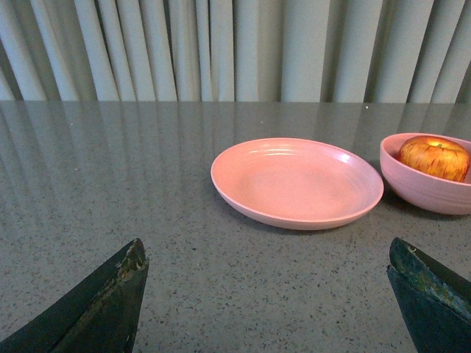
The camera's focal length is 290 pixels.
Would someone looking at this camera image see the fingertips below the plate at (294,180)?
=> yes
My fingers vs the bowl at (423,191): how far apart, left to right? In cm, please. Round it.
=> 17 centimeters right
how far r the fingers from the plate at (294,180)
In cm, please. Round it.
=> 28 centimeters
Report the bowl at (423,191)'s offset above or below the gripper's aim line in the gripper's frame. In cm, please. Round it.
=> 8 centimeters down
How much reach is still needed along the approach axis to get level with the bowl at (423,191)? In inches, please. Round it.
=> 6 inches
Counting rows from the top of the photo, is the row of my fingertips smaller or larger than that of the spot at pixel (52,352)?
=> smaller
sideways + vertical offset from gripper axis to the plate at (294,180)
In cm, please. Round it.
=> 7 centimeters right, 11 centimeters down
